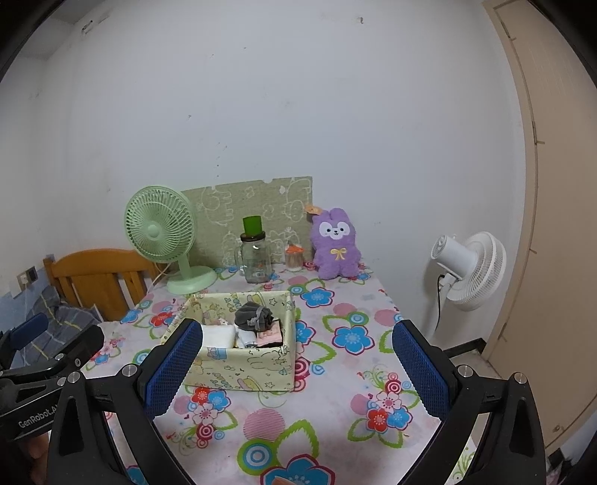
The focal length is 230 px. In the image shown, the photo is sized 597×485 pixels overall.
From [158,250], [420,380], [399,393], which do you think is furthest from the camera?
[158,250]

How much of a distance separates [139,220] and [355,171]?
2.116ft

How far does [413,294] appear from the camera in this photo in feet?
2.79

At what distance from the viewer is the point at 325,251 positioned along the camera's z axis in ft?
2.10

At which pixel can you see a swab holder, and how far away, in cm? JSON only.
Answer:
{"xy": [294, 257], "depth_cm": 68.7}

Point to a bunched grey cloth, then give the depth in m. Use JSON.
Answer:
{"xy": [253, 316], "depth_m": 0.350}

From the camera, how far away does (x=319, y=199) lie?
71.2 centimetres

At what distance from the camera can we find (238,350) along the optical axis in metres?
0.27

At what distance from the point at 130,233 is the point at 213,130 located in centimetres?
40.1

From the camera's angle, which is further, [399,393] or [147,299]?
[147,299]

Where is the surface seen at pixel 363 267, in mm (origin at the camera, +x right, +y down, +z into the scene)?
(206, 36, 693)

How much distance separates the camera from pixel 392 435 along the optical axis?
0.21 metres

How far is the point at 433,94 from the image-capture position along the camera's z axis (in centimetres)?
56.6

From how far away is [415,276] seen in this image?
32.32 inches

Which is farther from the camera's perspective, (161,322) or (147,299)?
(147,299)

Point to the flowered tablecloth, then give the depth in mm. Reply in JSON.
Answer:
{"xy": [335, 391], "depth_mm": 298}

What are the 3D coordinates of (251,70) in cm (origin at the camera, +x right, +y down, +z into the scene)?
(-14.3, -58.5, 54.3)

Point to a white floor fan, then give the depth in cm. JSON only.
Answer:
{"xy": [470, 268], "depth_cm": 59.5}

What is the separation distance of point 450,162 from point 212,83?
873 millimetres

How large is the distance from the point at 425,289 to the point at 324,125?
73.6 cm

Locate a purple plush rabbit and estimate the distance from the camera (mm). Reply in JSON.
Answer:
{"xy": [335, 244], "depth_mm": 637}

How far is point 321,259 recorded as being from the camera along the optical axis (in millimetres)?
644

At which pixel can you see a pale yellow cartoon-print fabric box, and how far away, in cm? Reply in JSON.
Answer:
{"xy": [238, 367], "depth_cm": 28.1}
